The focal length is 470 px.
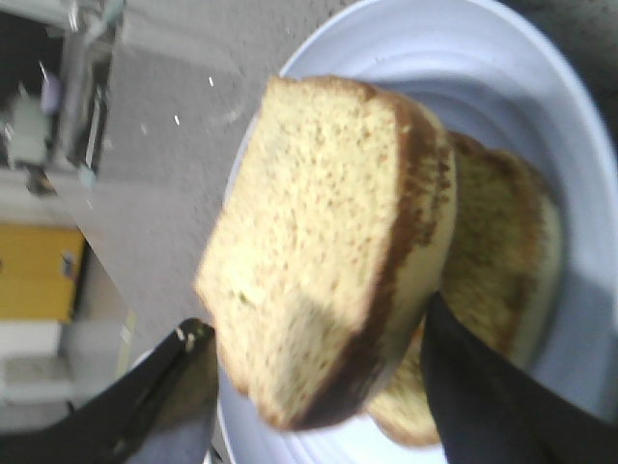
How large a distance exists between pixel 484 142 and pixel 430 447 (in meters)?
0.106

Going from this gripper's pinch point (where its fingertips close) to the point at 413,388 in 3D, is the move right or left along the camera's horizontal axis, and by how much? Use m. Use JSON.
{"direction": "right", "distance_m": 0.031}

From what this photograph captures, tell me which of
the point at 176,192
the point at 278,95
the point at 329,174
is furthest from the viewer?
the point at 176,192

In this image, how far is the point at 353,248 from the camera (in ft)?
0.431

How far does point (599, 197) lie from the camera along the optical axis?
0.460 feet

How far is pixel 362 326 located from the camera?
0.404 feet

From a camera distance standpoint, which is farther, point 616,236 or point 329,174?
point 329,174

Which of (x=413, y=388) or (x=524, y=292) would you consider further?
(x=413, y=388)

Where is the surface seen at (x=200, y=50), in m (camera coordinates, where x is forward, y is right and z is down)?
(0.453, -0.100, -0.161)

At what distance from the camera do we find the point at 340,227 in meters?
0.139

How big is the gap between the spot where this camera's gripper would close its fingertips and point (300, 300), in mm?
31

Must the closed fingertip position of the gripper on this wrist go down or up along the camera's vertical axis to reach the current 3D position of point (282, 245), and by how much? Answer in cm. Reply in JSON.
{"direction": "up", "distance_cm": 2.4}

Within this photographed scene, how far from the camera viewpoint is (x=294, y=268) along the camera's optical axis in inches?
6.05

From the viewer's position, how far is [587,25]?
0.148 metres

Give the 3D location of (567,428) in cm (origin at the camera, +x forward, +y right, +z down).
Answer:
(6.7, 3.7, 2.9)

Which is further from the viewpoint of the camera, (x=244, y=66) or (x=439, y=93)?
(x=244, y=66)

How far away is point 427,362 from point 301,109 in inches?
3.92

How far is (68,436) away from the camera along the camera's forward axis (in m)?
0.069

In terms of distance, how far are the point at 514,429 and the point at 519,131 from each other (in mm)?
121

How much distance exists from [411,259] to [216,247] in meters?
0.102

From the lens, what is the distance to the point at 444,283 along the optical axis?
0.474 ft

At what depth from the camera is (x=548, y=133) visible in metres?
0.155

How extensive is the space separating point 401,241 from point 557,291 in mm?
61

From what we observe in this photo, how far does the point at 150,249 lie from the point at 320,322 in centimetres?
40.8

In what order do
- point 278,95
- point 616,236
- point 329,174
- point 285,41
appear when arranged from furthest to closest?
point 285,41 > point 278,95 > point 329,174 > point 616,236

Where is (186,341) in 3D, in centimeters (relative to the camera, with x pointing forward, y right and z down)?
(9.9, -2.5, 2.5)

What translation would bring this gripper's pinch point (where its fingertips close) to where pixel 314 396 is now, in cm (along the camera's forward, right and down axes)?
(1.6, -0.1, 1.7)
